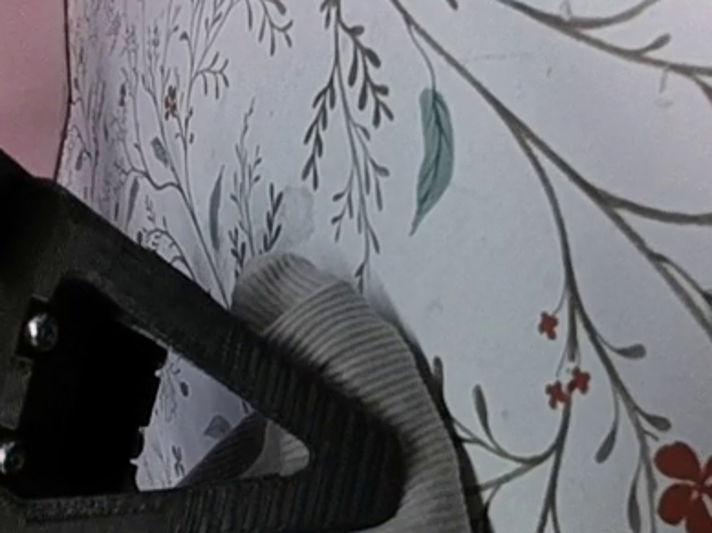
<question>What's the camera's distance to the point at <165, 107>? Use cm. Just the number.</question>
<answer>25.0</answer>
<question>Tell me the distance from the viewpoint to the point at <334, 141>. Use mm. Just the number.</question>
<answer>146</answer>
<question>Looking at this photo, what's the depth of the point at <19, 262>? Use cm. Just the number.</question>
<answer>9.7</answer>
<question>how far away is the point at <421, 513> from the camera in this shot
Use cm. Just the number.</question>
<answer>10.0</answer>
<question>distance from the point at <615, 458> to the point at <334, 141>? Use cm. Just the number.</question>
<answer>9.5</answer>
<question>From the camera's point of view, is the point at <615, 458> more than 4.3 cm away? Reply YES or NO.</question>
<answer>YES</answer>
